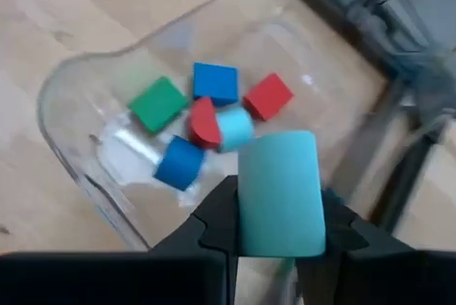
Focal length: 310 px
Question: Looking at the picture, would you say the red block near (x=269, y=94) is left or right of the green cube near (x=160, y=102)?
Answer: right

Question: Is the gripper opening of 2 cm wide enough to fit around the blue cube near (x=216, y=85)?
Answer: No

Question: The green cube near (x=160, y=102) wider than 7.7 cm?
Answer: No

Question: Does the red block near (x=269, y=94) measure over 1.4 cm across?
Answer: Yes

